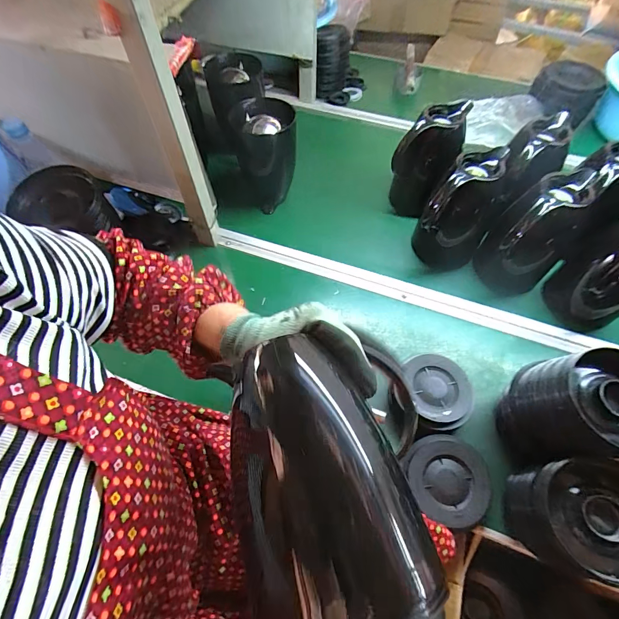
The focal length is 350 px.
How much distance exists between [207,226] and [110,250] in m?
0.336

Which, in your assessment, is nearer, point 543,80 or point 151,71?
point 151,71

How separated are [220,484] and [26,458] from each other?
234mm

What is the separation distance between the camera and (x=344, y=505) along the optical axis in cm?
26.4

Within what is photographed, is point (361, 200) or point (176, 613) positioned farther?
point (361, 200)

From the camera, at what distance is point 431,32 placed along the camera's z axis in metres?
1.473

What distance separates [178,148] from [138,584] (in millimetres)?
568

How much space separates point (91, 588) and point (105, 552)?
0.062ft

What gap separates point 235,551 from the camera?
0.386 m

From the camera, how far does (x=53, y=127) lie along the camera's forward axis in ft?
2.215

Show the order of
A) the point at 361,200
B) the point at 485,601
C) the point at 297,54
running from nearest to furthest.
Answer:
the point at 485,601, the point at 361,200, the point at 297,54

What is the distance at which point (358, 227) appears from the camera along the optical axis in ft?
2.609

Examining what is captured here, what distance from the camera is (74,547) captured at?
22.1 centimetres

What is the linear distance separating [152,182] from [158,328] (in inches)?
18.54

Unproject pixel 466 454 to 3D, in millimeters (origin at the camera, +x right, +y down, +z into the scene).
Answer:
(222, 205, 493)

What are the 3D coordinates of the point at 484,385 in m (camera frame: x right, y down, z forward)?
(0.297, 0.129, 0.594)

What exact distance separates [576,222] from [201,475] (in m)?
0.698

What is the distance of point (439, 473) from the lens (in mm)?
488

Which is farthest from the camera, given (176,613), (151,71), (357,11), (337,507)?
(357,11)

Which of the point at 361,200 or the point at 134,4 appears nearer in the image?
the point at 134,4

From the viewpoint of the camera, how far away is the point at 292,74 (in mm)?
1010

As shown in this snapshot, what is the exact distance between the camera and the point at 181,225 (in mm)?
742

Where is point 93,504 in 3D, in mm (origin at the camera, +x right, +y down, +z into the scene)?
(-147, 133, 235)
